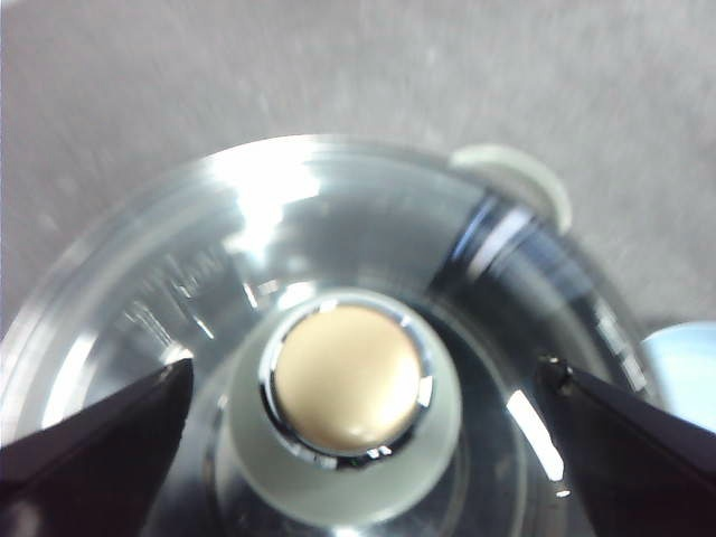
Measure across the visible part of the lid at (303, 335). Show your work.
True span: about 24.6 cm
Edge pixels: (8, 334), (637, 338)
Apparent span = sqrt((637 - 8)^2 + (338 - 334)^2) = 629 px
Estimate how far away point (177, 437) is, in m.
0.121
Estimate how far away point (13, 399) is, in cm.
17.9
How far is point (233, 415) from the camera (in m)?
0.155
